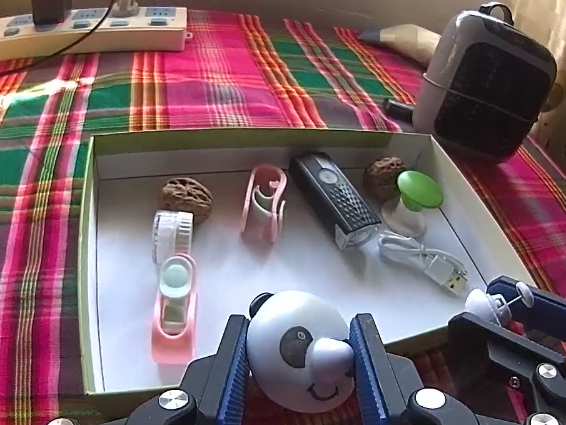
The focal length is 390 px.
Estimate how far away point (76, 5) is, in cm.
42.1
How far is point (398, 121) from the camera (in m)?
0.36
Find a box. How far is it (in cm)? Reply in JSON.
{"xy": [127, 173], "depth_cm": 21.7}
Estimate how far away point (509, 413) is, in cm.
18.0
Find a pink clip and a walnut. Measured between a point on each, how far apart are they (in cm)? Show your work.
Pink clip: pixel (266, 189), depth ≈ 22.8 cm
Walnut: pixel (182, 193), depth ≈ 19.3 cm
Offset across the image ≈ 4.1 cm
Depth offset = 22.8 - 19.3 = 3.5 cm
Total distance = √(offset across the image² + depth offset²) = √(4.1² + 3.5²) = 5.4 cm
